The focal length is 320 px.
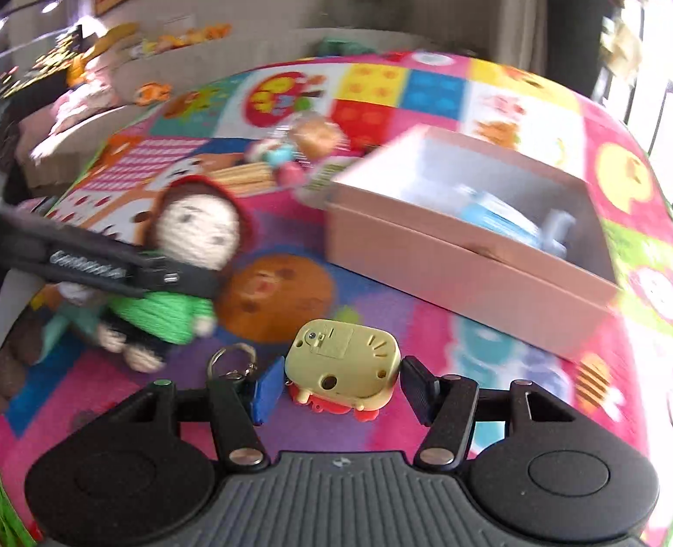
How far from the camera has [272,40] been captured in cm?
103.5

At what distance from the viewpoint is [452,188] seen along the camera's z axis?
0.348 metres

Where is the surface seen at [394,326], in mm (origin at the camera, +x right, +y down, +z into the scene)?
(37, 34, 203)

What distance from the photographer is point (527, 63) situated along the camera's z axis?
0.591 m

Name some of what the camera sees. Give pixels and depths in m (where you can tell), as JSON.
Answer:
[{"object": "yellow toy keychain", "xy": [344, 361], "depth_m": 0.129}, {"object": "open pink box", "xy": [467, 279], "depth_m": 0.190}, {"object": "doll", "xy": [194, 227], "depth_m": 0.177}, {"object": "metal ring", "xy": [231, 359]}]

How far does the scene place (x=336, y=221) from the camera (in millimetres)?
220

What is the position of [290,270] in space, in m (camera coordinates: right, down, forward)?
(-0.035, -0.002, 0.241)

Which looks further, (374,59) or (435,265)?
(374,59)

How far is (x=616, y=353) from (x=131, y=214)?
0.485m

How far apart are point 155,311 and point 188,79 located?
61.73 inches

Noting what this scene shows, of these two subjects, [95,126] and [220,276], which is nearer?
[220,276]

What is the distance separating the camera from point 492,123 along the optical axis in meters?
0.398

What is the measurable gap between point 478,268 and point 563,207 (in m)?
0.207

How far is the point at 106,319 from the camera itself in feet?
0.490

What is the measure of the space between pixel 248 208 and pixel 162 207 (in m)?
0.131

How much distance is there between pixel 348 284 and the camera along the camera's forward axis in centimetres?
23.1

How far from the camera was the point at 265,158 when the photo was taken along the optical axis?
1.138ft

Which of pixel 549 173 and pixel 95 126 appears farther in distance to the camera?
pixel 95 126
